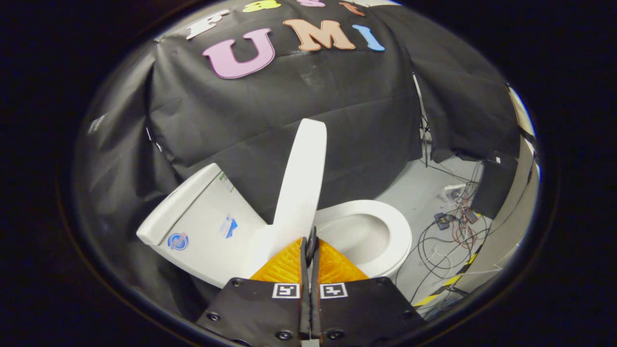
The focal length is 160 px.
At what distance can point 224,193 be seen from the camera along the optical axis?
419 mm

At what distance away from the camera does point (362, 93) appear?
0.677 meters

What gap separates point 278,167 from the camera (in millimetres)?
699

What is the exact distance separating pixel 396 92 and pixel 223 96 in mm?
946

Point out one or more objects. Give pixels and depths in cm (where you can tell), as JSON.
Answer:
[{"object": "smooth white plastic toilet lid", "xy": [301, 183]}, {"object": "oval seat", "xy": [393, 226], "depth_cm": 35.8}, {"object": "glossy white boxy ceramic cistern", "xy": [197, 226], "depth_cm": 26.9}]

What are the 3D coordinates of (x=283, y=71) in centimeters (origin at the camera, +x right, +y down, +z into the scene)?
(-12.6, -54.3, 52.2)

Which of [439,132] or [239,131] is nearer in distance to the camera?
[239,131]

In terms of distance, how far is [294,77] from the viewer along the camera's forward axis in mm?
551

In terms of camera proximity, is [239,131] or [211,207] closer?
[211,207]

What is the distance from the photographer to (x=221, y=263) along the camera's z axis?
10.89 inches

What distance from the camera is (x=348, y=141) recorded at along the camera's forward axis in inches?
29.94

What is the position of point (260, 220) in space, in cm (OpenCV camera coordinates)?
(-18.7, 16.9, 53.5)

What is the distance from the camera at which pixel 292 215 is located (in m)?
0.132

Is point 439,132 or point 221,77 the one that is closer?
point 221,77

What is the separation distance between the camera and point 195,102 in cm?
45.4

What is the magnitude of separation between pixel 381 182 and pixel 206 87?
1.149 metres

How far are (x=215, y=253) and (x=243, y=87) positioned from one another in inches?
26.78

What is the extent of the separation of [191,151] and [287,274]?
27.60 inches
